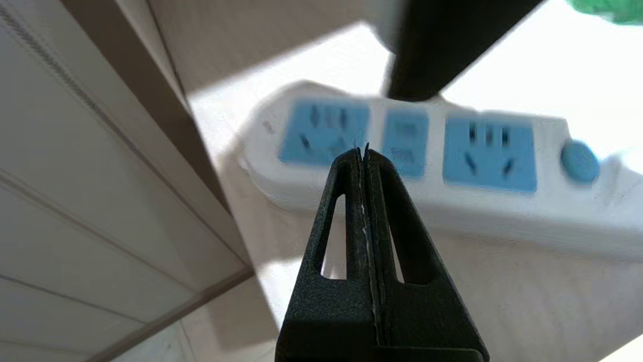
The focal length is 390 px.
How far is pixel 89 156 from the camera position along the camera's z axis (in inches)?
16.42

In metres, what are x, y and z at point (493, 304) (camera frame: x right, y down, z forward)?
(0.069, 0.050, 0.155)

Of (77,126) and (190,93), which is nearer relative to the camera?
(190,93)

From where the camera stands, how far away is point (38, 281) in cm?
52.0

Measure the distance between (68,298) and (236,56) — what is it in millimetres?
531

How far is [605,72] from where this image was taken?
0.199 metres

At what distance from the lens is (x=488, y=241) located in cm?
16.8

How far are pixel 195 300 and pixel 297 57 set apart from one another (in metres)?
0.709

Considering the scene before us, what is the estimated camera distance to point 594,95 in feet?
0.628

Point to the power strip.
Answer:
(469,177)

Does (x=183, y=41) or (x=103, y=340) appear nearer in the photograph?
(x=183, y=41)

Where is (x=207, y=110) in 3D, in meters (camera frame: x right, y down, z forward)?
(-0.066, -0.041, 0.224)

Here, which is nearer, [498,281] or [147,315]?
[498,281]

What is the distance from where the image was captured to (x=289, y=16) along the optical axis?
0.256m

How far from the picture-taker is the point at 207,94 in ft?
0.754

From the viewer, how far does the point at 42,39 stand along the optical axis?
1.026 feet

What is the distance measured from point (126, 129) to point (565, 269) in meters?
0.413

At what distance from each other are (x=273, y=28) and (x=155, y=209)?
0.373m
